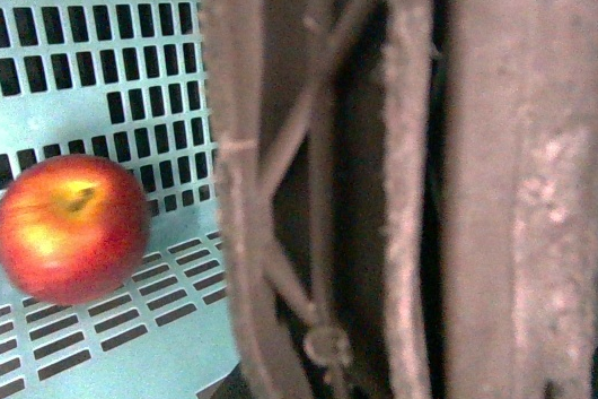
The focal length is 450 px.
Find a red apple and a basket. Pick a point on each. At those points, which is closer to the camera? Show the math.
Red apple: at (72, 226), depth ≈ 23.4 cm
Basket: at (93, 2), depth ≈ 26.7 cm
Depths: 23.4 < 26.7
Closer: red apple
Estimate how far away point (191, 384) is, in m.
0.213
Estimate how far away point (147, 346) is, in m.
0.229
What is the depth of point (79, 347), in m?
0.226
